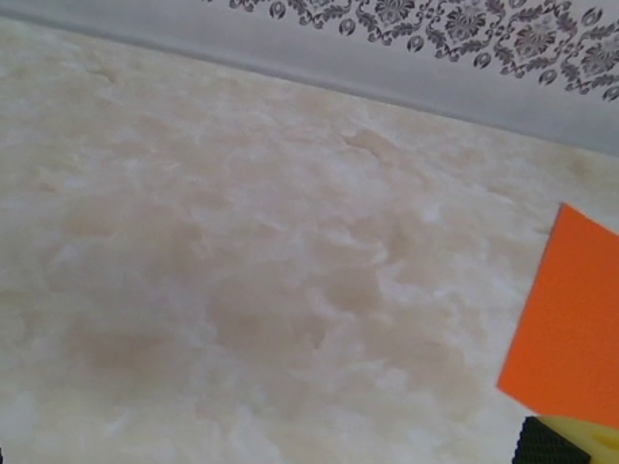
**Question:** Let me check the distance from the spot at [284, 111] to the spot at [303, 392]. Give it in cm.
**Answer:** About 23.4 cm, straight-line.

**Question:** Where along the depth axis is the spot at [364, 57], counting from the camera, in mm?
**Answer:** Maybe 471 mm.

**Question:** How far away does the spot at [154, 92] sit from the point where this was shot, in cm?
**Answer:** The camera is 40.9 cm from the spot at [154, 92].

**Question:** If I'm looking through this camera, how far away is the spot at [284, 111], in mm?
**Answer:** Depth: 433 mm.

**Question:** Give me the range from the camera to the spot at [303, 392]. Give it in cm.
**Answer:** 29.1 cm.

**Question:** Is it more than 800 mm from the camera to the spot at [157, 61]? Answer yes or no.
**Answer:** no

